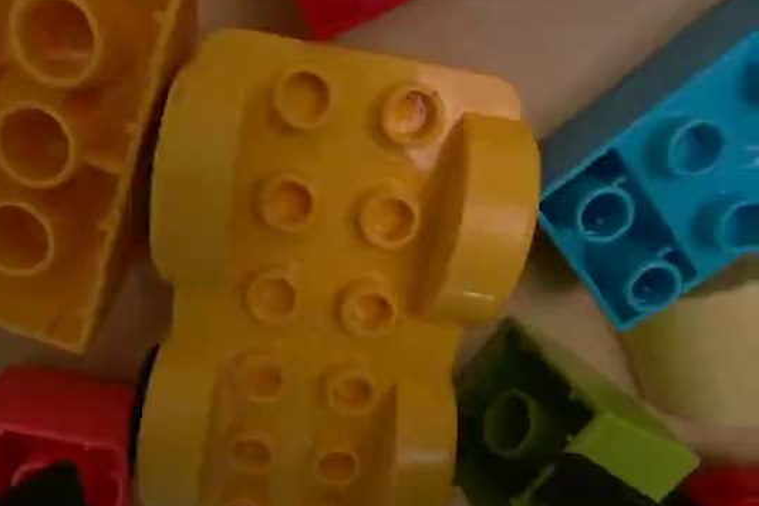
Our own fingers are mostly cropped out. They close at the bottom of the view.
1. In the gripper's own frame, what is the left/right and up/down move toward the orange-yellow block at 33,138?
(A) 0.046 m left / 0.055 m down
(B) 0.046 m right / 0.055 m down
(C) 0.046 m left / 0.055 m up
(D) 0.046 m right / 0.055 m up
C
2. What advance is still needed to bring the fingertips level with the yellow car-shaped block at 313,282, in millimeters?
11 mm
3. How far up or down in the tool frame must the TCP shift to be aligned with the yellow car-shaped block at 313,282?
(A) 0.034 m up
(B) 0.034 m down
A
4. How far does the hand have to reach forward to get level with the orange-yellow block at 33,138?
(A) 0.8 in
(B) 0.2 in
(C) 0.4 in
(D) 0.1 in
A
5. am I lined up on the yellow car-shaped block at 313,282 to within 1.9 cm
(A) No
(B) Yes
A
